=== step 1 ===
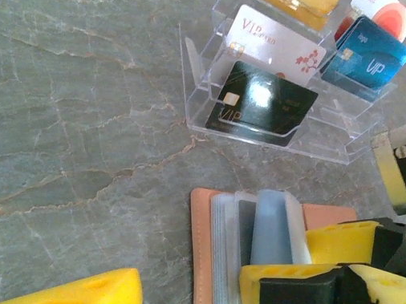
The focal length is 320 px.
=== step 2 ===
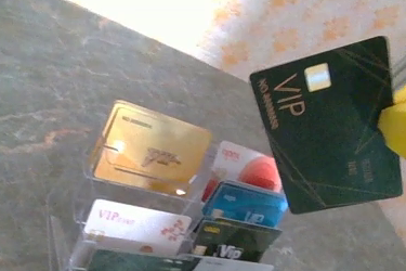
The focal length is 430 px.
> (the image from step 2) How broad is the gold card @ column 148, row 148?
Maybe 58 millimeters.
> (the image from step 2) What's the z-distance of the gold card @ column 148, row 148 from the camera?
About 322 millimeters.
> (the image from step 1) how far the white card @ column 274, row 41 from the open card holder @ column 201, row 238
About 144 millimeters.
